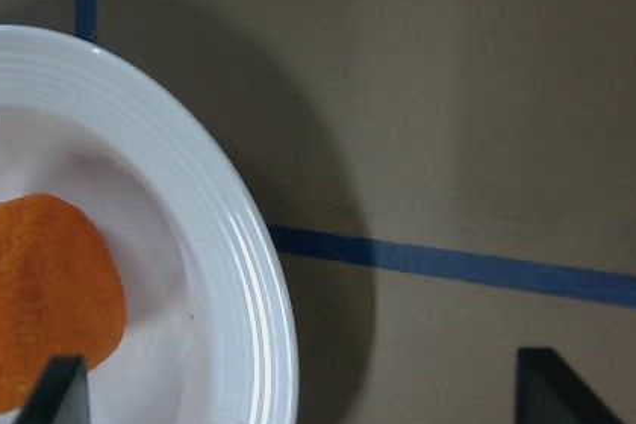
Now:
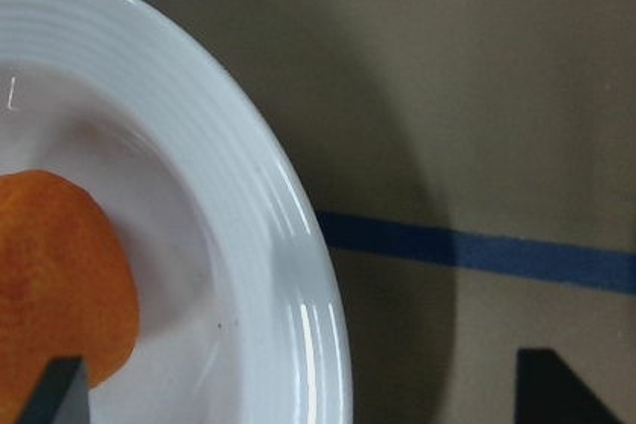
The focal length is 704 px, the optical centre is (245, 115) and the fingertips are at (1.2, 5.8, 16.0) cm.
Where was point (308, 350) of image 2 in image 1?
[265, 335]
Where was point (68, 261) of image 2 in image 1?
[72, 269]
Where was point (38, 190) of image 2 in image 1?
[45, 212]
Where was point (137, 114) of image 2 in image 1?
[124, 150]
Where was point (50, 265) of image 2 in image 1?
[59, 274]
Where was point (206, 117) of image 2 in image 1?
[181, 154]
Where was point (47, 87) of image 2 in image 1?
[46, 125]
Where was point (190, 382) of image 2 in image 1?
[168, 362]
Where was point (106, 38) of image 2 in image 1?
[99, 91]
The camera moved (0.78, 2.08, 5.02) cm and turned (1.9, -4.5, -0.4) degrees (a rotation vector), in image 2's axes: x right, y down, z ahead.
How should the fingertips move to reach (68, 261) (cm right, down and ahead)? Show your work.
Same point in image 1: (72, 269)
Lens distortion: small
Corrected for the turn = (72, 269) rotated by (-1.9, 4.5, 0.4) degrees = (127, 290)
Shift in x = 127 - 68 = 59 px
Pixels from centre = 127 - 245 = -118 px
Depth = (focal length * move right - pixels from centre * move ahead) / shift = (704 * 0.78 - (-118) * 5.02) / 59 = (549.12 - (-592.36)) / 59 = 1141.48 / 59 = 19.3 cm
Right of the camera = (x - centre x) * depth / focal length = (68 - 245) * 19.3 / 704 = -4.9 cm
Down from the camera = (y - centre y) * depth / focal length = (261 - 115) * 19.3 / 704 = 4.0 cm
From the fingertips = (right, down, depth) - fingertips = (-4.9, 4.0, 19.3) - (1.2, 5.8, 16.0) = (-6.1, -1.8, 3.3) cm
Between the fingers? no
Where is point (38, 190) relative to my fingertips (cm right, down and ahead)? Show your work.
Same point in image 1: (45, 212)
Lens distortion: small
Corrected for the turn = (45, 212) rotated by (-1.9, 4.5, 0.4) degrees = (102, 233)
Shift in x = 102 - 38 = 64 px
Pixels from centre = 102 - 245 = -143 px
Depth = (focal length * move right - pixels from centre * move ahead) / shift = (704 * 0.78 - (-143) * 5.02) / 64 = (549.12 - (-717.86)) / 64 = 1266.98 / 64 = 19.8 cm
Right of the camera = (x - centre x) * depth / focal length = (38 - 245) * 19.8 / 704 = -5.8 cm
Down from the camera = (y - centre y) * depth / focal length = (190 - 115) * 19.8 / 704 = 2.1 cm
From the fingertips = (right, down, depth) - fingertips = (-5.8, 2.1, 19.8) - (1.2, 5.8, 16.0) = (-7.0, -3.7, 3.8) cm
Between the fingers? no
